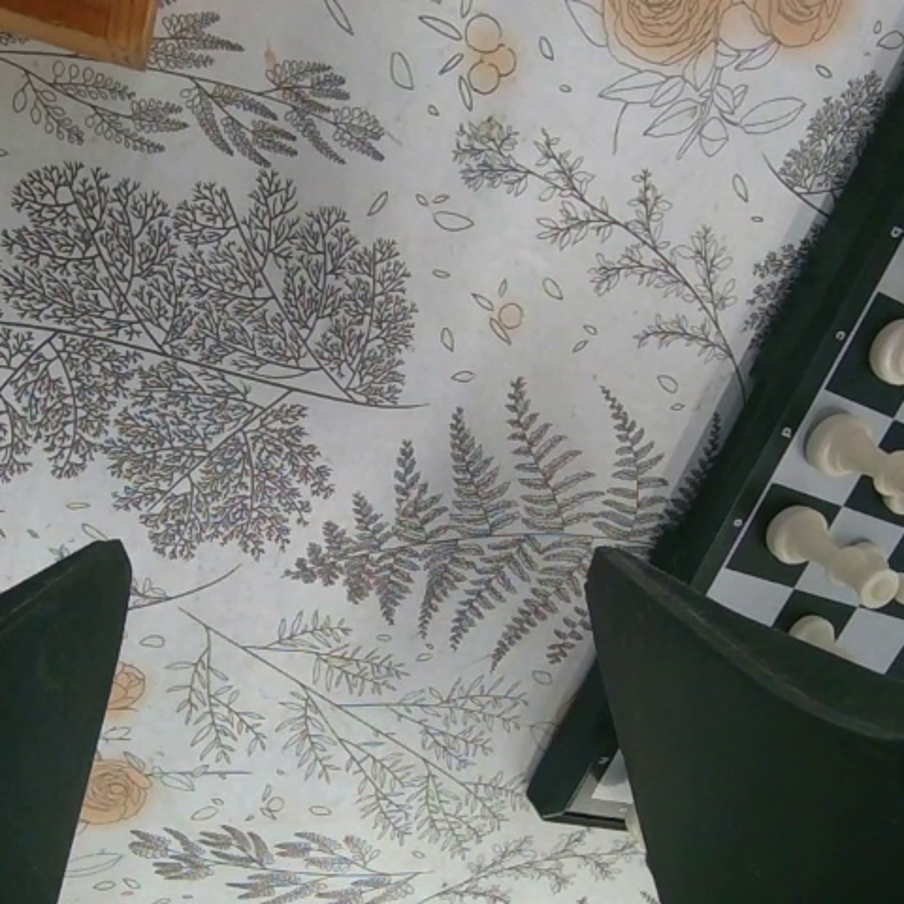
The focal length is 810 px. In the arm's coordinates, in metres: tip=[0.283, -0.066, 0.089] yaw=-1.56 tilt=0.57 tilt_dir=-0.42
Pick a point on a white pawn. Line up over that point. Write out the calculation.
White pawn: pixel (854, 564)
Where the gripper would land: (287, 426)
Gap right in the image ≈ 0.166 m
Gap up in the image ≈ -0.045 m
Image right, in the arm's axes = (cos(yaw), sin(yaw)) = (cos(-1.56), sin(-1.56)) = (0.011, -1.000)
Image up, in the arm's axes = (-sin(yaw), cos(yaw)) = (1.000, 0.011)
Move = gap right × image right + gap up × image up = 0.166 × (0.011, -1.000) + (-0.045) × (1.000, 0.011) = (-0.043, -0.166) m
Goal = tip + move = (0.283, -0.066) + (-0.043, -0.166) = (0.240, -0.232) m
Length of the move = √((-0.043)² + (-0.166)²) = 0.171 m
Lined up before the move (within 0.02 m)? 0.171 ≥ 0.02, so no
